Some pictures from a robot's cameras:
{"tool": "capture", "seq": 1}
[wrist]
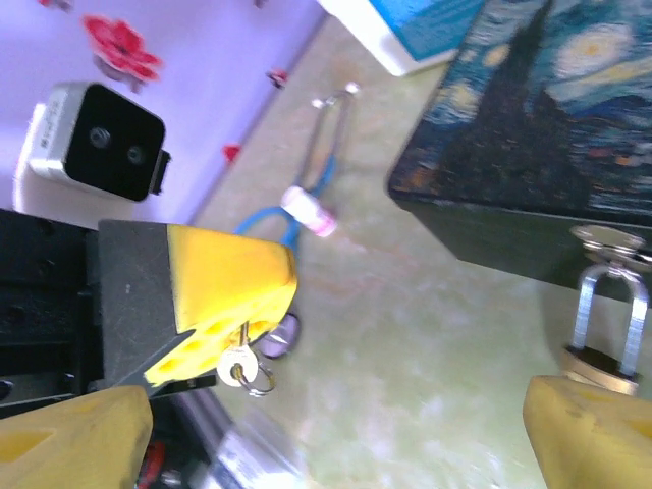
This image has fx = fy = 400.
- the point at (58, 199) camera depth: 16.2 centimeters
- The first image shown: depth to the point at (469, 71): 23.6 centimeters
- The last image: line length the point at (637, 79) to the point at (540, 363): 14.3 centimeters
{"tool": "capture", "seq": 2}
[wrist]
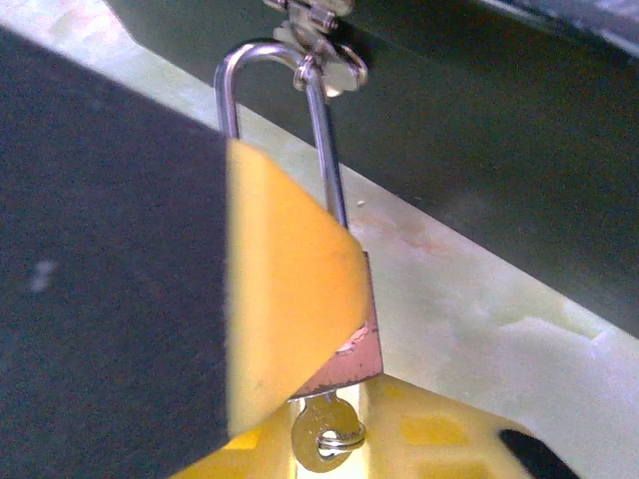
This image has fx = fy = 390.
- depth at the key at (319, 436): 7.7 centimeters
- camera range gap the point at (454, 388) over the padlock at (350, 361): 4.1 centimeters
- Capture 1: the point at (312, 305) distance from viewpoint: 36.5 centimeters
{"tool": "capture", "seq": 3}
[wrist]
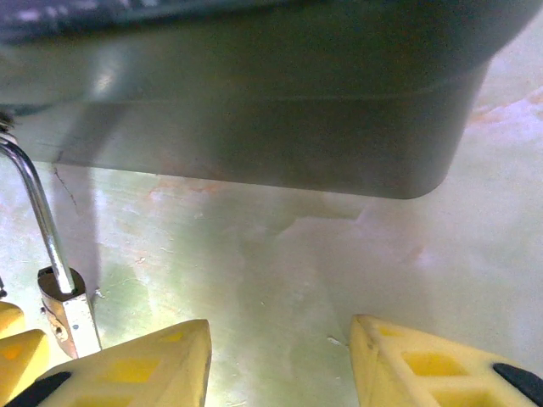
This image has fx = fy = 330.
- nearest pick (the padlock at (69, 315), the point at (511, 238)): the point at (511, 238)
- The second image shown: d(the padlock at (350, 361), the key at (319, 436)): 1.7 centimeters
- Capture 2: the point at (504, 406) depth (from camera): 11.4 centimeters
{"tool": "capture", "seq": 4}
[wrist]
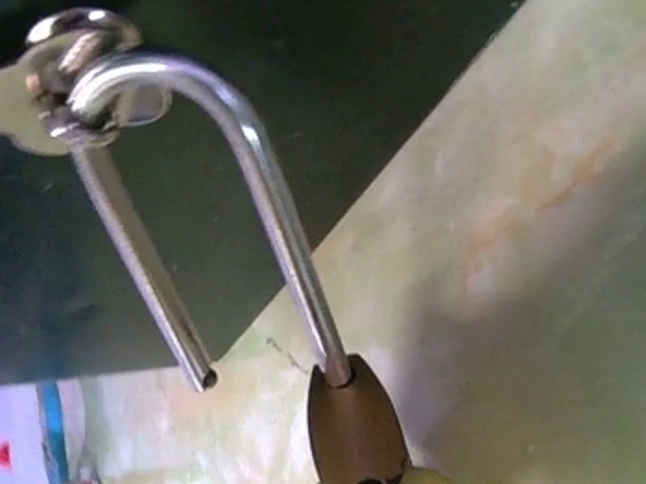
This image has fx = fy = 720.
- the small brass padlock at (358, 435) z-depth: 10.4 centimeters
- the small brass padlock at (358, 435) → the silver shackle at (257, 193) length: 3.8 centimeters
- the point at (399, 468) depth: 10.2 centimeters
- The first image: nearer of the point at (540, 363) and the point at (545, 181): the point at (545, 181)
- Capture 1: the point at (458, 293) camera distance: 26.9 centimeters
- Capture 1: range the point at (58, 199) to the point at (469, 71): 22.6 centimeters
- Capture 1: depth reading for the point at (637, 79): 16.1 centimeters
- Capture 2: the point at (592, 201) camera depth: 7.9 centimeters
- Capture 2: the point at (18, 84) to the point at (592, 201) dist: 9.5 centimeters
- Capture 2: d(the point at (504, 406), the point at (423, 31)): 10.4 centimeters
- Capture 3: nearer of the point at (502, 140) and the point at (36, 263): the point at (502, 140)
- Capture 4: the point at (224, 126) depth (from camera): 8.6 centimeters
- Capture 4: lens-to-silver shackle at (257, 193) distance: 9.2 centimeters
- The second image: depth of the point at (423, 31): 6.9 centimeters
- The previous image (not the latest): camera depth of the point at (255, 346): 10.7 centimeters
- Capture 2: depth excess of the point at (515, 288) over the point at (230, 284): 7.9 centimeters
